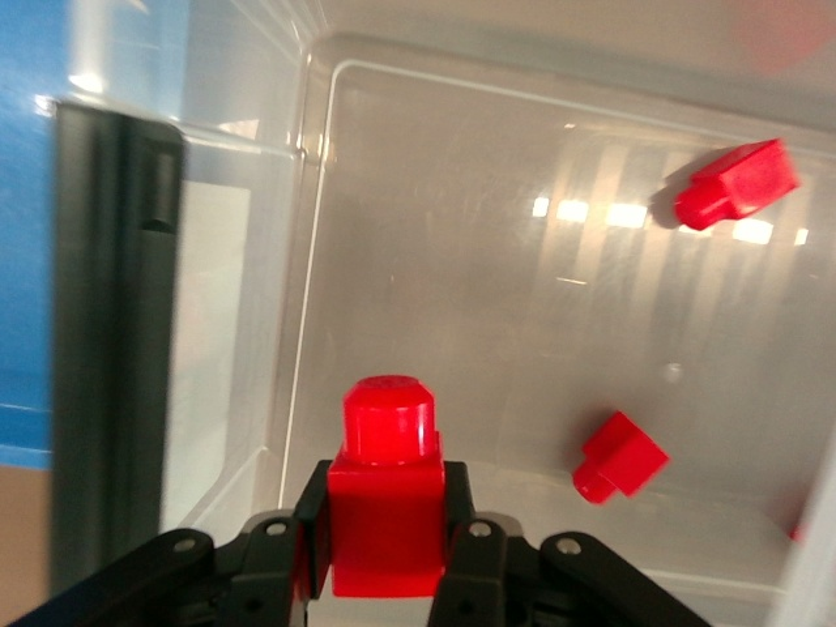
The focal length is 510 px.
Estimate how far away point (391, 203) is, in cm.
31.2
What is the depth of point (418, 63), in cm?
28.8
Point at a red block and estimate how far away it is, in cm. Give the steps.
Location: (387, 469)
Edge pixels: (386, 376), (386, 596)
Apparent span = 596 − 376 = 220 px
Actual span ≈ 5.9 cm
Distance from the camera = focal length × actual span ÷ apparent span = 510 × 5.9 ÷ 220 = 13.7 cm
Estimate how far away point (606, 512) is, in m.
0.364
